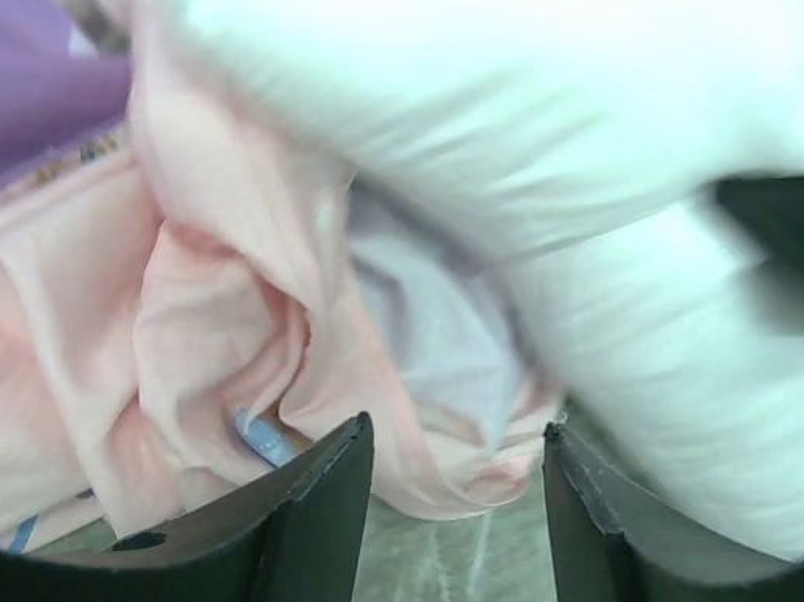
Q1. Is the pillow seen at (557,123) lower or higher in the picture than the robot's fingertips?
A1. Higher.

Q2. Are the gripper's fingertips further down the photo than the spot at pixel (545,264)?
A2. Yes.

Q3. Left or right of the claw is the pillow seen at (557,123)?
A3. Right.

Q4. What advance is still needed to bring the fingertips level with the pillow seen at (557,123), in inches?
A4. 5.0 inches.

